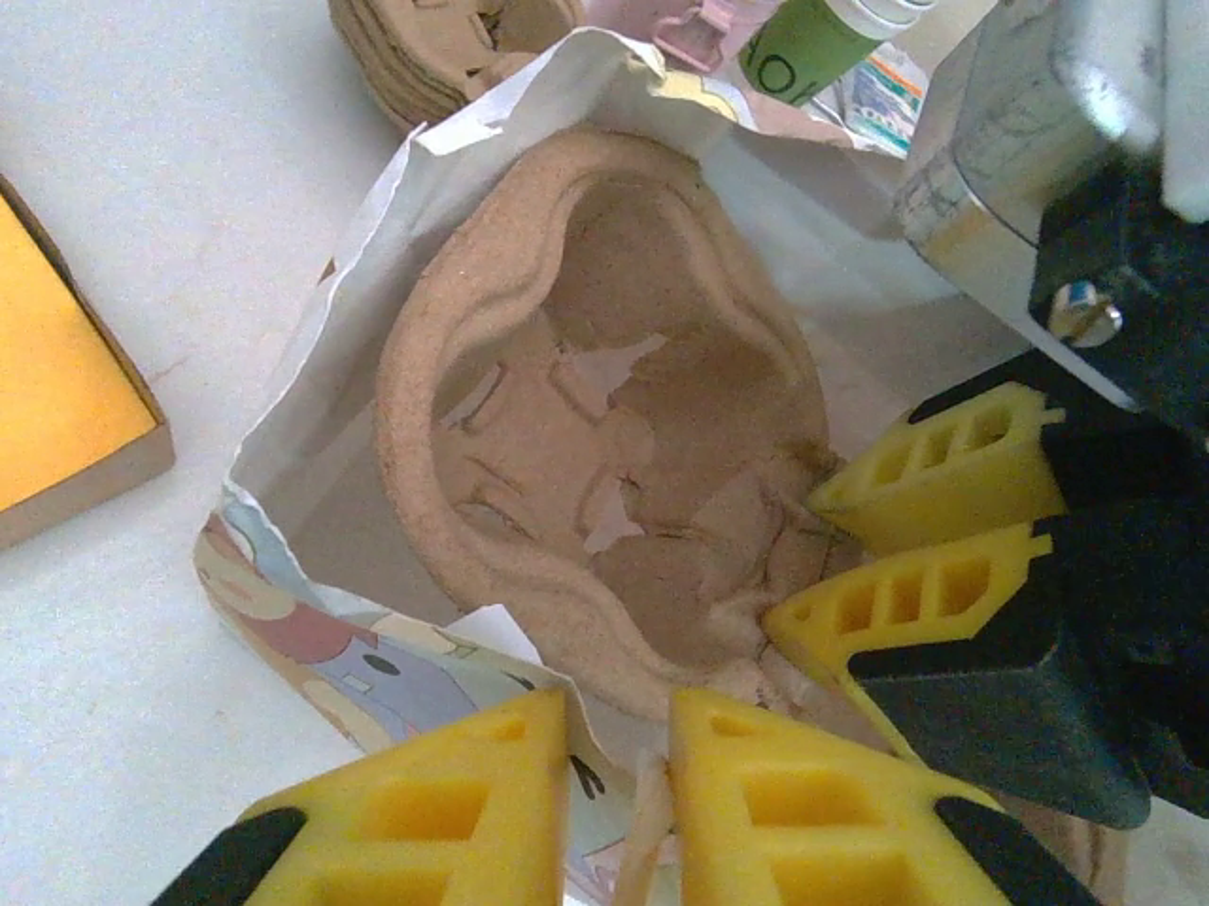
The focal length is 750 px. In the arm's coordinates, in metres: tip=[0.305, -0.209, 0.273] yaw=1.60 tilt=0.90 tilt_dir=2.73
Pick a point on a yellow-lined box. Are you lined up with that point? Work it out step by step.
Yellow-lined box: pixel (57, 397)
Going straight down, the gripper lands at: (328, 717)
Offset right in the picture ≈ -0.113 m
Offset up in the picture ≈ 0.113 m
Picture right, in the arm's axes = (cos(yaw), sin(yaw)) = (cos(1.60), sin(1.60)) = (-0.029, 1.000)
Picture up, in the arm's axes = (-sin(yaw), cos(yaw)) = (-1.000, -0.029)
Move = offset right · picture right + offset up · picture up = -0.113 · (-0.029, 1.000) + 0.113 · (-1.000, -0.029) = (-0.110, -0.116) m
Goal = tip + move = (0.305, -0.209) + (-0.110, -0.116) = (0.195, -0.325) m
Distance to move = √((-0.110)² + (-0.116)²) = 0.160 m
Lined up (within 0.02 m)? 0.160 ≥ 0.02, so no
